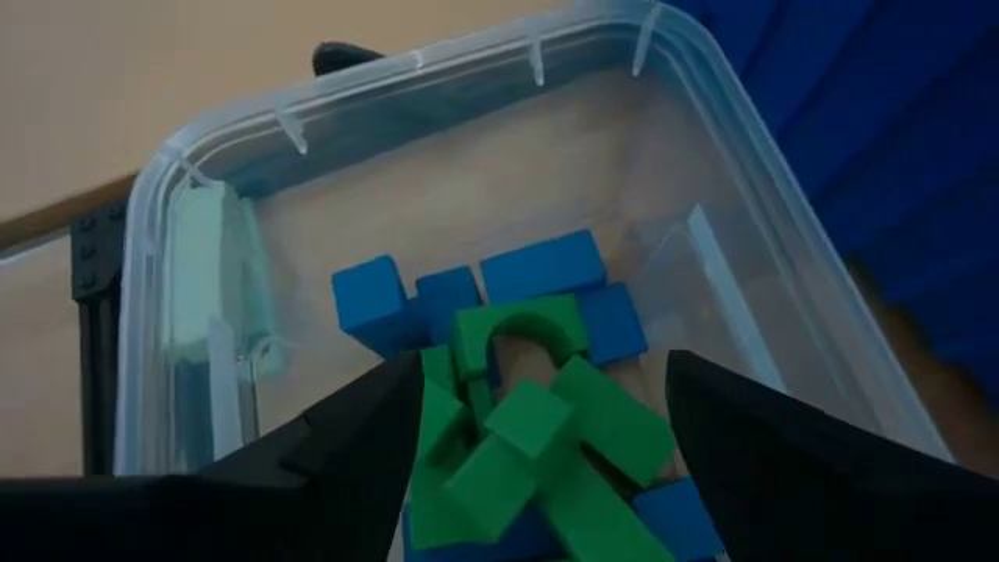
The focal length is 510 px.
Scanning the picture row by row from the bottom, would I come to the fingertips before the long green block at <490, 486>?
No.
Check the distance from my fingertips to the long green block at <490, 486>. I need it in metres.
0.11 m.
